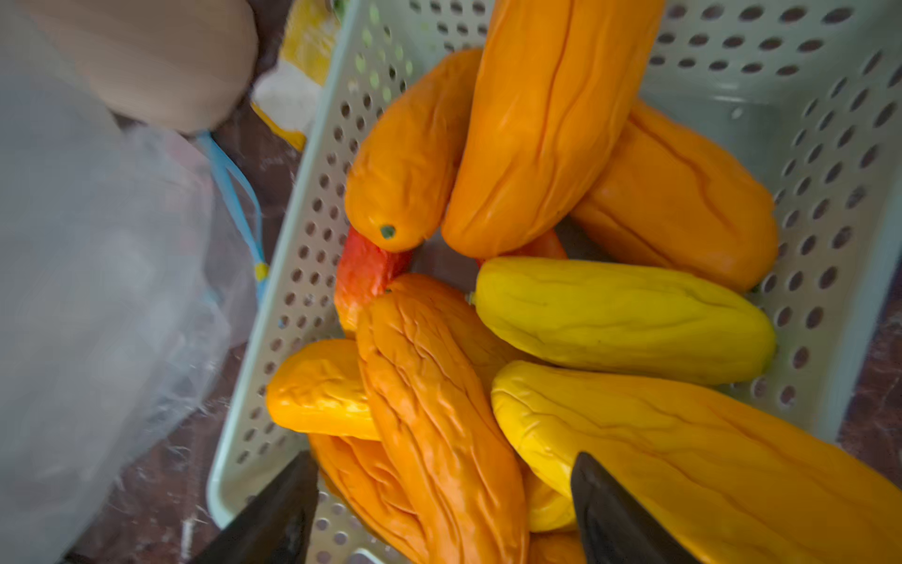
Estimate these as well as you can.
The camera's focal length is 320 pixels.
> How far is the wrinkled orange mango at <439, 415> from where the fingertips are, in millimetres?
43
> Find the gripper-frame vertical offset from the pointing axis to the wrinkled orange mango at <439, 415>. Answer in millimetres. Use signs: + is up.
-22
